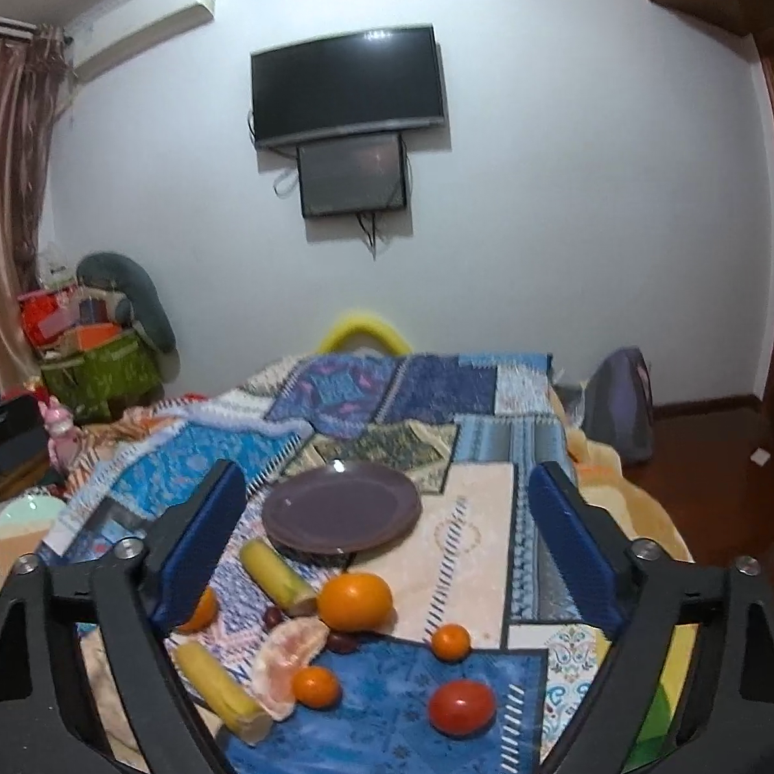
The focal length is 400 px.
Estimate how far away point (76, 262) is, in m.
1.597
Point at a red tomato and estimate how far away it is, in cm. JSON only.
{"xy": [469, 698], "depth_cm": 20.4}
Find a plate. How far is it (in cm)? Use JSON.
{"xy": [343, 505], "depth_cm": 47.6}
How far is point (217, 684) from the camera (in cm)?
22.0
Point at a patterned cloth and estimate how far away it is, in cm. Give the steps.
Position in the image: (336, 391)
Edges: (288, 379), (380, 401)
Span in the image = √((380 − 288)² + (401 − 379)²) = 95 px
True span ≈ 18.7 cm
Depth = focal length × true span / span in the image = 400 × 18.7 / 95 = 78.7 cm
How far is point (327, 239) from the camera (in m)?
1.492
